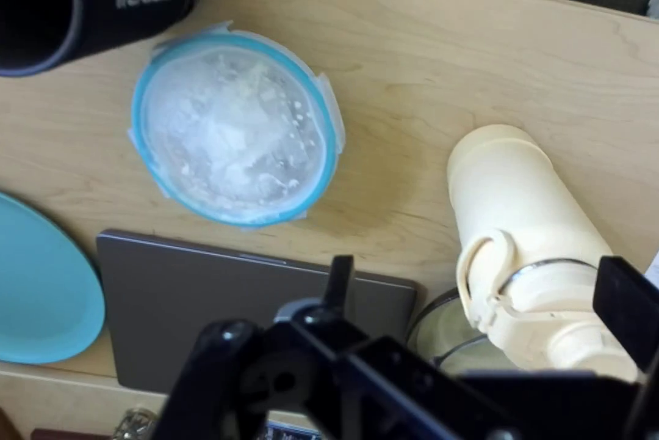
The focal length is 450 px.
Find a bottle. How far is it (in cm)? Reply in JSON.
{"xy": [514, 189], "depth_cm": 31.1}
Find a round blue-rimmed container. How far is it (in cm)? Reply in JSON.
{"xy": [237, 129], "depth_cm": 36.0}
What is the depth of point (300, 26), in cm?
38.9
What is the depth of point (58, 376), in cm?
60.0
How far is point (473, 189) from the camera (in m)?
0.342
